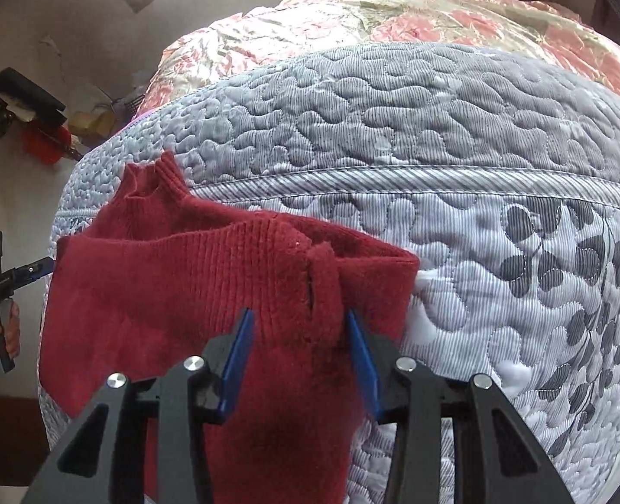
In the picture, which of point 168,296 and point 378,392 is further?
point 168,296

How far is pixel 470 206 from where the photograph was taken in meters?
0.12

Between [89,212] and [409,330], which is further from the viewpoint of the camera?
[89,212]

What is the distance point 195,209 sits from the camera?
0.619 feet

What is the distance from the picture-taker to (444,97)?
0.13 m

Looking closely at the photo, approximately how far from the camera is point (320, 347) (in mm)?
117

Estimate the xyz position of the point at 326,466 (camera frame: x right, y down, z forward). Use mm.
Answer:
(10, 112, 106)

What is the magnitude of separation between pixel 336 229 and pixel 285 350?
0.07 m

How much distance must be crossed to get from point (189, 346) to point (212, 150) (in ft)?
0.51

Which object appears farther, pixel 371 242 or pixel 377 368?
pixel 371 242

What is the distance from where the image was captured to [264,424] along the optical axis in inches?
4.42

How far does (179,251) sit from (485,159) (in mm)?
189

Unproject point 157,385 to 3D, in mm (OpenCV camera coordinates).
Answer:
(-48, 43, 67)

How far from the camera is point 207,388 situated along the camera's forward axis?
6.9 cm

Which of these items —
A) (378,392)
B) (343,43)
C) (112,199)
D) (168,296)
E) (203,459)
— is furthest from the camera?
(343,43)

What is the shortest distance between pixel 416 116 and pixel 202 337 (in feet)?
0.60

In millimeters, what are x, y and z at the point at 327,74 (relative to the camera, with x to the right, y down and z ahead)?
(14, -127, 161)

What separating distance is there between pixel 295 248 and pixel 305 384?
0.07 m

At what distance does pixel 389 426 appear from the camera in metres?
0.12

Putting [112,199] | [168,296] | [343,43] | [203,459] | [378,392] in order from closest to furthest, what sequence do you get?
[203,459], [378,392], [168,296], [112,199], [343,43]

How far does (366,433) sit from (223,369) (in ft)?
0.35

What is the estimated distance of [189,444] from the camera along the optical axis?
45mm

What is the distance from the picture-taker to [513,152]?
109 mm
